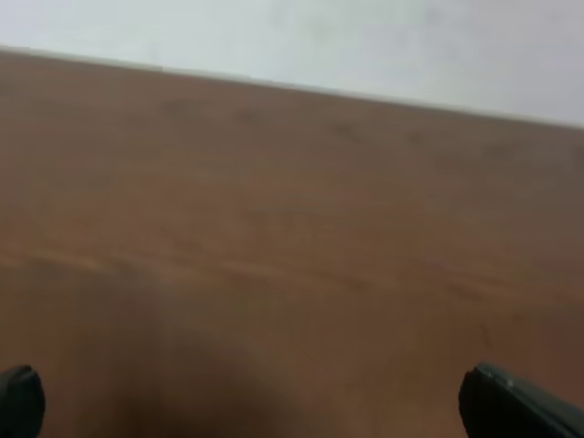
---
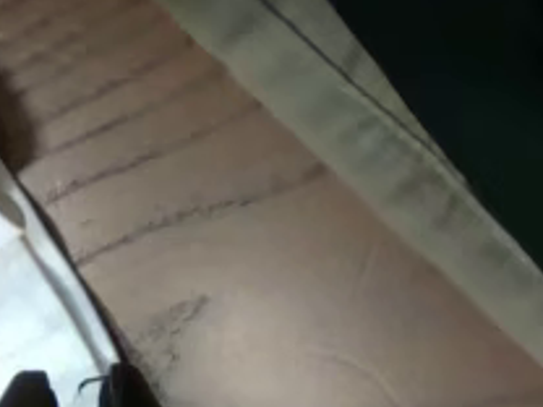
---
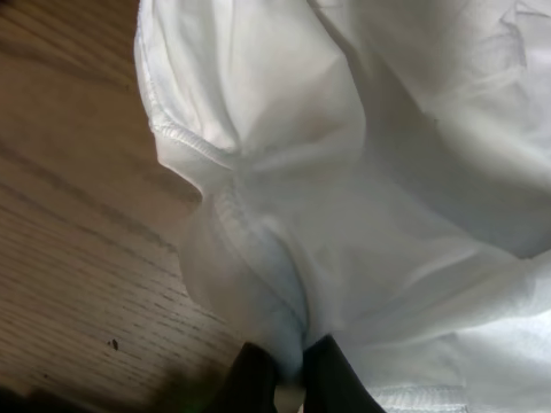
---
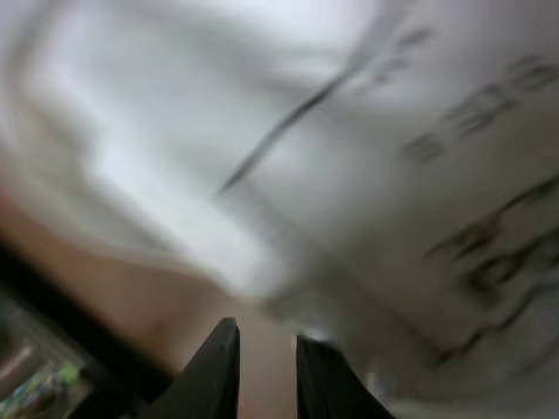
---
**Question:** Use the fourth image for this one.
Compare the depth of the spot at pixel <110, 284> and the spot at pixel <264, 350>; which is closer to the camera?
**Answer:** The spot at pixel <264, 350>

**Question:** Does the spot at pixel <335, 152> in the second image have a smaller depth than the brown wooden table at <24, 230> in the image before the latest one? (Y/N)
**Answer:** Y

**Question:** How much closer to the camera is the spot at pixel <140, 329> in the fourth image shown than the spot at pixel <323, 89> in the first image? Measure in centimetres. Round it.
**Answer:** 40cm

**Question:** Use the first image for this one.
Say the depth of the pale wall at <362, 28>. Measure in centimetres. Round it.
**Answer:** 56cm

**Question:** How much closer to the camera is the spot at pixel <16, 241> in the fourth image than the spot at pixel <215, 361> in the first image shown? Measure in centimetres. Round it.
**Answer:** 5cm

